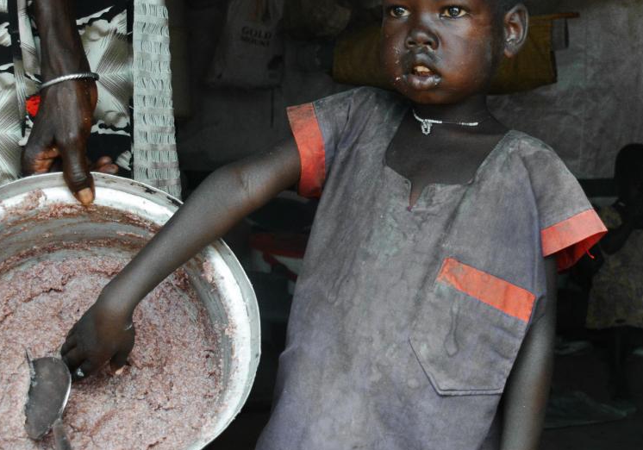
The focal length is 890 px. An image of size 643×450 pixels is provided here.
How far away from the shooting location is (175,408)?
1431mm

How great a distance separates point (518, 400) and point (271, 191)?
529 mm

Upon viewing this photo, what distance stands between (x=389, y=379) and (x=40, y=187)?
24.6 inches

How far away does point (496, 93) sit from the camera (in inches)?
173

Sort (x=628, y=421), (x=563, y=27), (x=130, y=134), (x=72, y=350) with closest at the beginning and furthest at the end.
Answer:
(x=72, y=350) → (x=130, y=134) → (x=628, y=421) → (x=563, y=27)

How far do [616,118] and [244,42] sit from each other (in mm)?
2207

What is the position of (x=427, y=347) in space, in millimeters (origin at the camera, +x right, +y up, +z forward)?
(166, -192, 1400)

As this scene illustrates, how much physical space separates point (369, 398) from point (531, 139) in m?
0.50

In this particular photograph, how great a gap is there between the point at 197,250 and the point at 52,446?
36 centimetres

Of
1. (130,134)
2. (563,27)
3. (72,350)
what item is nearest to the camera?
(72,350)

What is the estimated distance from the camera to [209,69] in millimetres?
4635

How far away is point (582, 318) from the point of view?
182 inches

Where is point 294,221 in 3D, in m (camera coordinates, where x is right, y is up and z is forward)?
(-0.15, 0.02, 4.90)

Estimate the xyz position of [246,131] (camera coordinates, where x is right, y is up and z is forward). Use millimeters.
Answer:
(-420, 528, 5016)

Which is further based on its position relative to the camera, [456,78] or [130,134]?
[130,134]

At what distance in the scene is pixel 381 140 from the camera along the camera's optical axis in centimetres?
155

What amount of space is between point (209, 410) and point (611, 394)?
3042mm

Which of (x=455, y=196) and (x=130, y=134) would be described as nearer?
(x=455, y=196)

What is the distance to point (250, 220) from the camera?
4.88m

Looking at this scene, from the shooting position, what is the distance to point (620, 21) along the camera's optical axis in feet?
16.3

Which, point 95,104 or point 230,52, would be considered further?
point 230,52

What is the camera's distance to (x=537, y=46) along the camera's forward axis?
4.01m

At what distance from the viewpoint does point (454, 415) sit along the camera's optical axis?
141 centimetres
